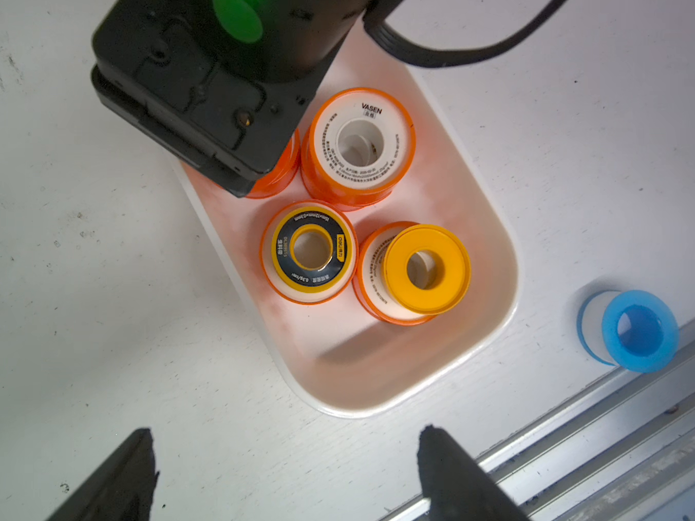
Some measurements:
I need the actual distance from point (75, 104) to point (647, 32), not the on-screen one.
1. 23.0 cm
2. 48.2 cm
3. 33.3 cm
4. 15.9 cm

2

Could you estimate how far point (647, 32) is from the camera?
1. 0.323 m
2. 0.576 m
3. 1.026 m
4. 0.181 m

1

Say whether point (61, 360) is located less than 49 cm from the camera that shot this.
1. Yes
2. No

1

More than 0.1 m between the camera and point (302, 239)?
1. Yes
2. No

1

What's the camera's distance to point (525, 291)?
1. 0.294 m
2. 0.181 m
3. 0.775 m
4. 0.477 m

1

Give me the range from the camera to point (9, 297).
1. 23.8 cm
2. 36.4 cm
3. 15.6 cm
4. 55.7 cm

1

